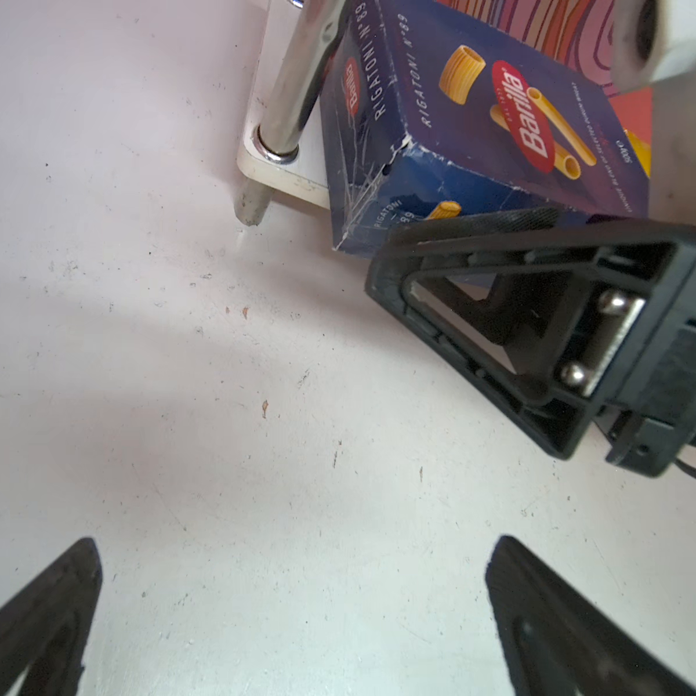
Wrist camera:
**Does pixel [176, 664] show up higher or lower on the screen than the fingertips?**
Lower.

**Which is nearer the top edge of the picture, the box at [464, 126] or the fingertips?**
The box at [464, 126].

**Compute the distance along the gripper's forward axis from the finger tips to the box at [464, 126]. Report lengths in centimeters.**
~16.4 cm.

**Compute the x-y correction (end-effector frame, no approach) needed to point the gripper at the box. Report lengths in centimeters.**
Right 9.2 cm, up 9.0 cm.

